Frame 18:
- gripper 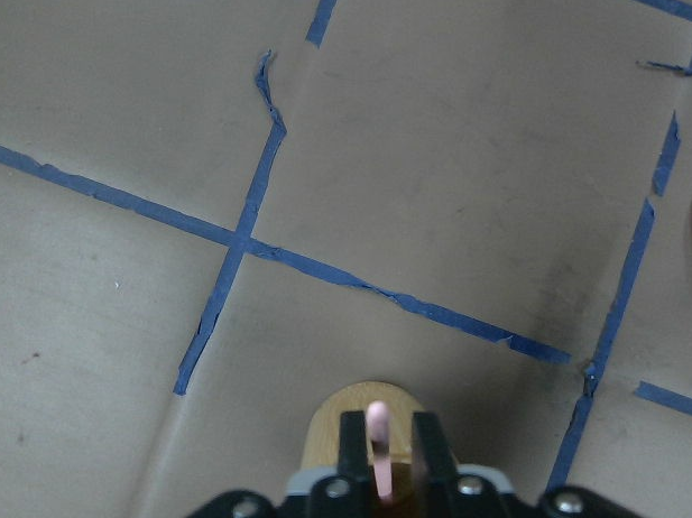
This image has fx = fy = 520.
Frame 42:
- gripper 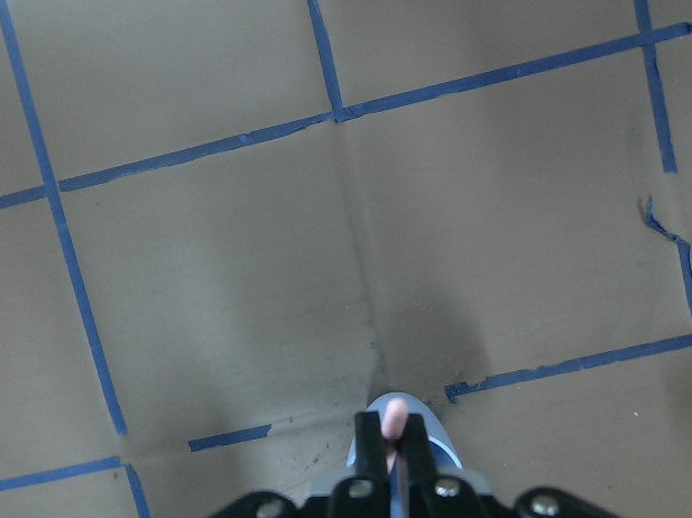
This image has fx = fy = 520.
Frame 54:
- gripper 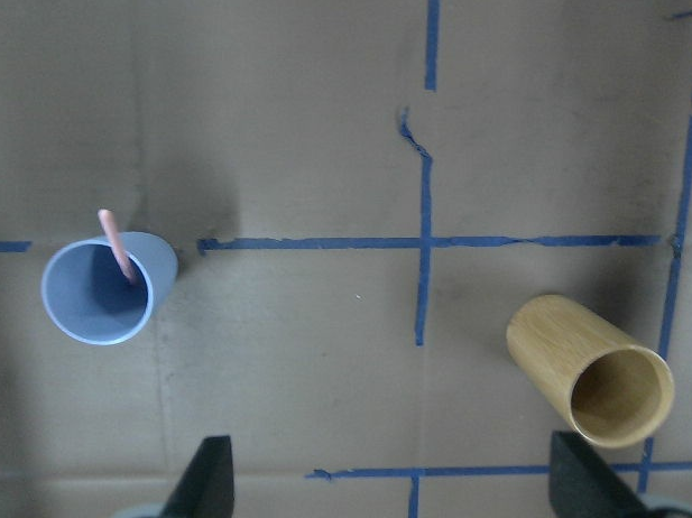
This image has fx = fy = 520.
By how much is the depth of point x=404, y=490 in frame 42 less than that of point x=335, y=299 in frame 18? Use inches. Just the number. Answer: 7.2
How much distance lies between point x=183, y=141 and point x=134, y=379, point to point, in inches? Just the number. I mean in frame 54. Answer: 9.1
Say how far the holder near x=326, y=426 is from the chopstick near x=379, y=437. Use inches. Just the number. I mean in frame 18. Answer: 3.8
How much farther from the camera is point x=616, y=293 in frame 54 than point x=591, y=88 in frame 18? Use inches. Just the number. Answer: 6.4
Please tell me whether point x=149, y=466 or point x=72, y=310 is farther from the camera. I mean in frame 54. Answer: point x=149, y=466
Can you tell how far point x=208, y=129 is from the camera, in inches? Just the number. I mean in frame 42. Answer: 16.4
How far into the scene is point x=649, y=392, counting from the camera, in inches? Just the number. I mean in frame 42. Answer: 16.4
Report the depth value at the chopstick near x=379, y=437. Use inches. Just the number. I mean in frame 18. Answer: 6.9
